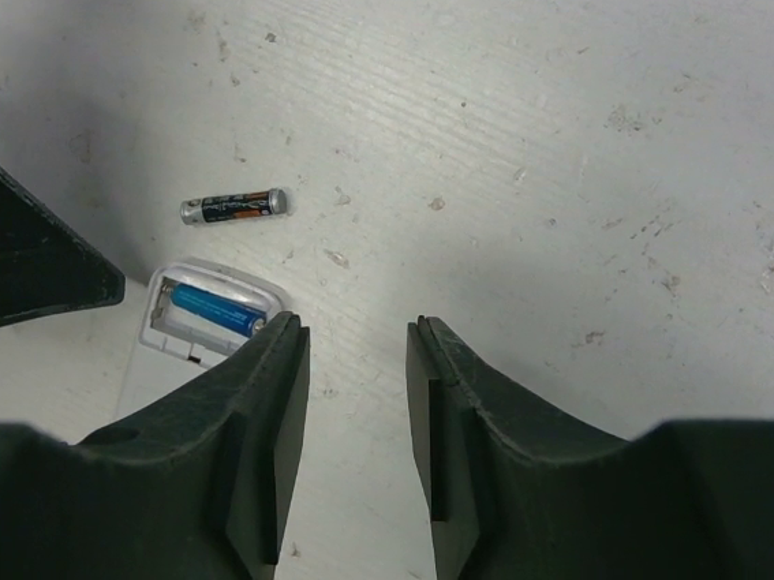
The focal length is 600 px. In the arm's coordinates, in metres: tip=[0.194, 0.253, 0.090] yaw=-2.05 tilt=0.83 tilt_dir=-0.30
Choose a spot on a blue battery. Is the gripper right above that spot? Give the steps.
Blue battery: at (197, 300)
Spot straight below the gripper: (401, 286)
Gap right in the image ≈ -0.080 m
Gap up in the image ≈ -0.007 m
Image right, in the arm's axes = (cos(yaw), sin(yaw)) = (cos(-2.05), sin(-2.05)) = (-0.461, -0.887)
Image up, in the arm's axes = (-sin(yaw), cos(yaw)) = (0.887, -0.461)
Move = gap right × image right + gap up × image up = -0.080 × (-0.461, -0.887) + (-0.007) × (0.887, -0.461) = (0.031, 0.074) m
Goal = tip + move = (0.194, 0.253) + (0.031, 0.074) = (0.225, 0.327) m
Distance to move = √(0.031² + 0.074²) = 0.080 m
Lined up (within 0.02 m)? 0.080 ≥ 0.02, so no
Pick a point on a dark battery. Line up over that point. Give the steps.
Dark battery: at (265, 204)
Spot straight below the gripper: (401, 286)
Gap right in the image ≈ -0.053 m
Gap up in the image ≈ 0.032 m
Image right, in the arm's axes = (cos(yaw), sin(yaw)) = (cos(-2.05), sin(-2.05)) = (-0.461, -0.887)
Image up, in the arm's axes = (-sin(yaw), cos(yaw)) = (0.887, -0.461)
Move = gap right × image right + gap up × image up = -0.053 × (-0.461, -0.887) + 0.032 × (0.887, -0.461) = (0.053, 0.032) m
Goal = tip + move = (0.194, 0.253) + (0.053, 0.032) = (0.247, 0.285) m
Distance to move = √(0.053² + 0.032²) = 0.062 m
Lined up to begin with (within 0.02 m)? 0.062 ≥ 0.02, so no
